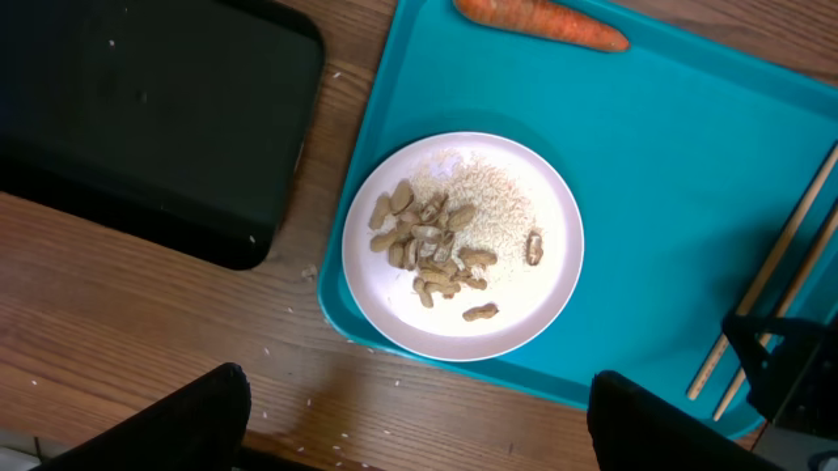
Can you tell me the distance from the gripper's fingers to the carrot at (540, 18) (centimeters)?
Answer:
27.0 cm
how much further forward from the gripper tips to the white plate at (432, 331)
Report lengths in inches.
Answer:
8.7 in
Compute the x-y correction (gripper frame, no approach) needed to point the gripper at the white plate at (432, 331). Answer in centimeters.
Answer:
Right 1.0 cm, then down 16.1 cm
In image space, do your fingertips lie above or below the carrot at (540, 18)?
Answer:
Below
